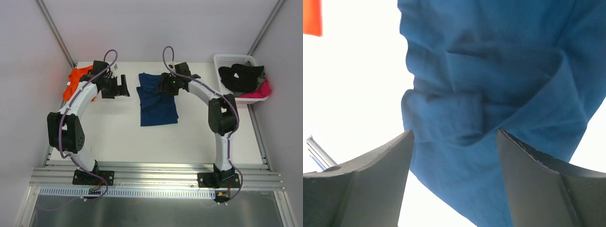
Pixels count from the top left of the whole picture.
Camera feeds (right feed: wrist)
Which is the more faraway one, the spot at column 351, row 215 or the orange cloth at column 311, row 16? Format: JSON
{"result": "orange cloth at column 311, row 16"}

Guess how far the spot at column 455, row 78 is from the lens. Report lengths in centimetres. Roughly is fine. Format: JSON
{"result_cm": 18}

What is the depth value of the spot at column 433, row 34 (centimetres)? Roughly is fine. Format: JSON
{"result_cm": 20}

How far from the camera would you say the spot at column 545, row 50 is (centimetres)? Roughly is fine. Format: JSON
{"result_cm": 14}

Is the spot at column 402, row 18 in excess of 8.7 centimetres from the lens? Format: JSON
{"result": true}

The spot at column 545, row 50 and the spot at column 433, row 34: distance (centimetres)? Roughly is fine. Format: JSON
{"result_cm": 12}

